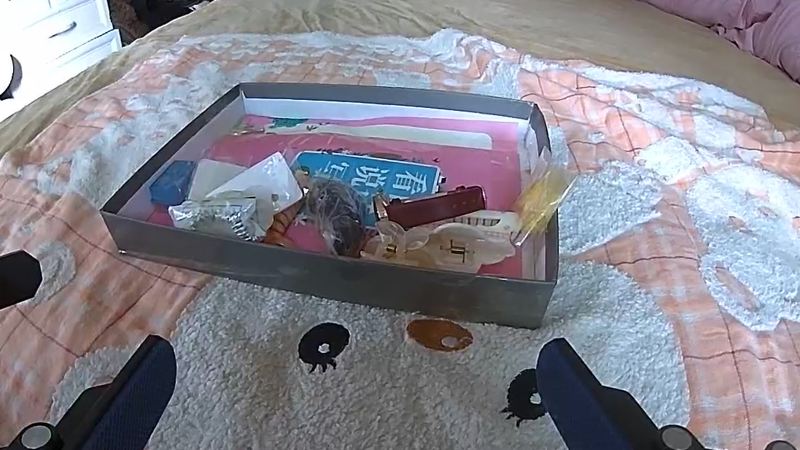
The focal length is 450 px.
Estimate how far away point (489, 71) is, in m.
0.499
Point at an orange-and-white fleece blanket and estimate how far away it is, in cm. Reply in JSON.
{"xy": [397, 440], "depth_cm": 18.8}
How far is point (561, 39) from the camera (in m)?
0.695
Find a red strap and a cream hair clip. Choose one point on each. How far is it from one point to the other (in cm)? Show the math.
Red strap: pixel (441, 206), depth ≈ 26.7 cm
Cream hair clip: pixel (456, 250), depth ≈ 26.2 cm
Offset in the image plane ≈ 2.7 cm
Depth offset = 26.7 − 26.2 = 0.5 cm
Distance = √(offset in the image plane² + depth offset²) = √(2.7² + 0.5²) = 2.7 cm
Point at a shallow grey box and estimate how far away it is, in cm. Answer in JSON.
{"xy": [324, 268], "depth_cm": 24.9}
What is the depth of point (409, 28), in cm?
75.0
